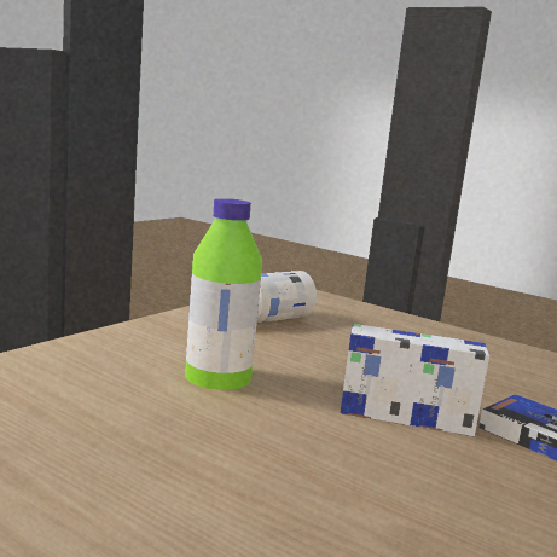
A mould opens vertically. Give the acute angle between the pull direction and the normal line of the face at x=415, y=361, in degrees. 90 degrees
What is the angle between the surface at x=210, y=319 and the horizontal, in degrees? 90 degrees
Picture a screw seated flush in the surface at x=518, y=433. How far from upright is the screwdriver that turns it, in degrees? 90 degrees
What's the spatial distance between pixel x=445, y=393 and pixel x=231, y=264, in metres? 0.191 m
